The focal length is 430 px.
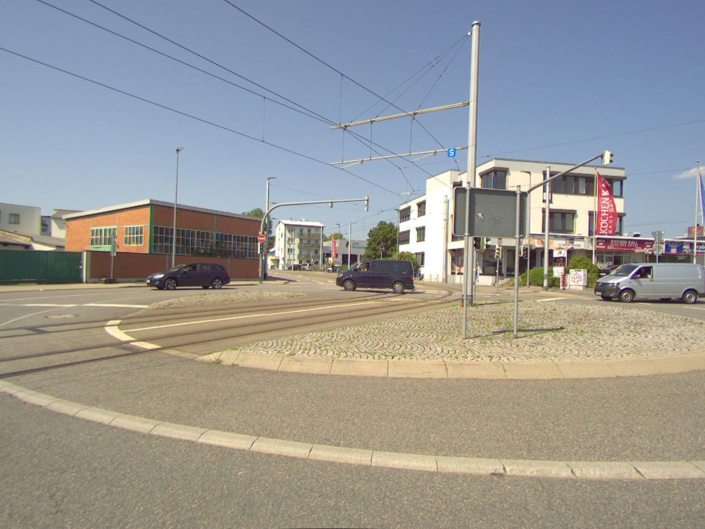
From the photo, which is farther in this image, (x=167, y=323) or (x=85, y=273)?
(x=85, y=273)

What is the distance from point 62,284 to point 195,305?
14424 millimetres

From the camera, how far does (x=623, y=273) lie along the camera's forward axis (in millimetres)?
22427

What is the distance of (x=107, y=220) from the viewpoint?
1342 inches

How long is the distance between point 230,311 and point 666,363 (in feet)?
34.0

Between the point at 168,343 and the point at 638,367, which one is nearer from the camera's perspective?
the point at 638,367

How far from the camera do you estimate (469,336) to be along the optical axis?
783cm

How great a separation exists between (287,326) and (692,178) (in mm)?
30932

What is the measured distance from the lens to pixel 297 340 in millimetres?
7278

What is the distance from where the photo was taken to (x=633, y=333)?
8498 millimetres

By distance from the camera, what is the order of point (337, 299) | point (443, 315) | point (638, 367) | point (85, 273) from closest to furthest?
1. point (638, 367)
2. point (443, 315)
3. point (337, 299)
4. point (85, 273)

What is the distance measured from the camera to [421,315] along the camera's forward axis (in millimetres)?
11286

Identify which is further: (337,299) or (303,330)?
(337,299)

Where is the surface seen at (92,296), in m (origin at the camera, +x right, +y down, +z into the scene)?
(-9.93, 1.17, 16.09)

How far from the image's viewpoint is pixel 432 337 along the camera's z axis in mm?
7822

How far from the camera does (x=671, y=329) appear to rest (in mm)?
8889

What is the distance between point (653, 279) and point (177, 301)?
22.4 metres

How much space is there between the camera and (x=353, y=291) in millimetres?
23715

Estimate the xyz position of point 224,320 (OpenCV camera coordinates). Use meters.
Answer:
(-3.21, 1.36, 10.74)

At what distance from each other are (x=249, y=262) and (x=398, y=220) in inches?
1455

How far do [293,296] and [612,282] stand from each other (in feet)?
53.3

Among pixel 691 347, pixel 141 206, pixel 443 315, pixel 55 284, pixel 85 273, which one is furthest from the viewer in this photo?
pixel 141 206

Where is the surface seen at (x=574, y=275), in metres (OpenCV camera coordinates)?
(15.73, 0.76, 31.54)
